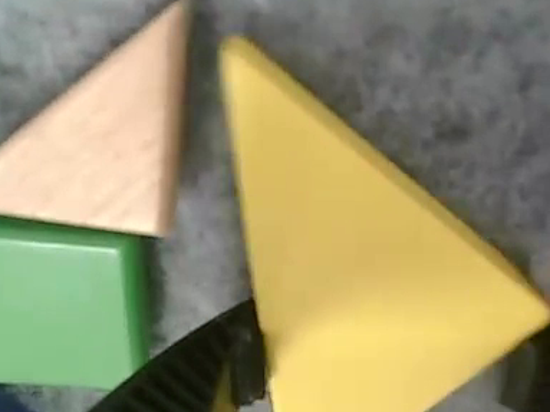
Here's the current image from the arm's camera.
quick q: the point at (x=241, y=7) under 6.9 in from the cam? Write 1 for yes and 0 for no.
1
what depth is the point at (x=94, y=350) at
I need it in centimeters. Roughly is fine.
Estimated at 11 cm.
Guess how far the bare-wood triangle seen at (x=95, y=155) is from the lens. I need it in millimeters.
The camera is 92 mm from the bare-wood triangle seen at (x=95, y=155).
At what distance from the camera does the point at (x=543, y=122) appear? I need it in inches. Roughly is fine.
I'd estimate 4 in.
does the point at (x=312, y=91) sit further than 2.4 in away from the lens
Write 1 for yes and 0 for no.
1
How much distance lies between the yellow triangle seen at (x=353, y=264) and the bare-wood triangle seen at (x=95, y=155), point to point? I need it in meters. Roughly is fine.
It's about 0.04 m.
